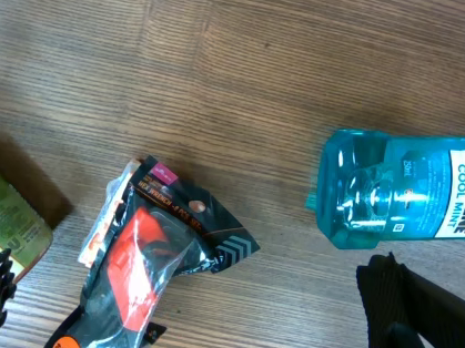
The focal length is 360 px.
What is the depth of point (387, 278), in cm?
8.4
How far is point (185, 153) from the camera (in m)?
0.24
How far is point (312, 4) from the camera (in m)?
0.23
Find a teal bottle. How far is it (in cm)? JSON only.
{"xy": [410, 187], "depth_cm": 21.2}
